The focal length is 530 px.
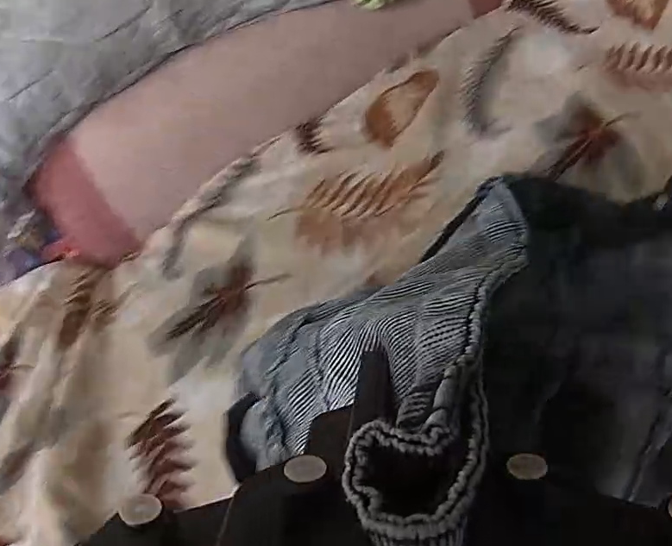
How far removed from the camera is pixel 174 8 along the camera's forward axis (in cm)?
59.9

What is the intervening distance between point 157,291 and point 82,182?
0.716 feet

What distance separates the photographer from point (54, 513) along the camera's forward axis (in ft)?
1.19

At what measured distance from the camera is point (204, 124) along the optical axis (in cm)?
68.5

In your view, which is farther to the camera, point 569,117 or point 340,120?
point 340,120

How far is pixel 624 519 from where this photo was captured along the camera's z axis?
0.227 ft

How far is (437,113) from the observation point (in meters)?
0.58

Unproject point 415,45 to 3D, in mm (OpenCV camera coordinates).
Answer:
(114, -341, 738)

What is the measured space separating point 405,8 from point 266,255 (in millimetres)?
445

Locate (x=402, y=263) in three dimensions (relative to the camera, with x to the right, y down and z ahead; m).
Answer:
(0.056, -0.008, 0.447)

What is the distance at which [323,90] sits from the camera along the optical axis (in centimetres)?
71.7

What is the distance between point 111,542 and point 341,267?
41.3 centimetres

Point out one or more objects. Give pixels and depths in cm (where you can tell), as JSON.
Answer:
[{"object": "bed", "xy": [323, 172], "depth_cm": 59.8}, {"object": "pants", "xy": [599, 328]}]

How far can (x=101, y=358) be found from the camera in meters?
0.53

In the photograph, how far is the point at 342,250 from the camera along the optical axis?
492 mm

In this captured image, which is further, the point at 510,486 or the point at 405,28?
the point at 405,28

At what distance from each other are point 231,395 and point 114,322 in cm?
23.2

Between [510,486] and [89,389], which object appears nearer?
[510,486]
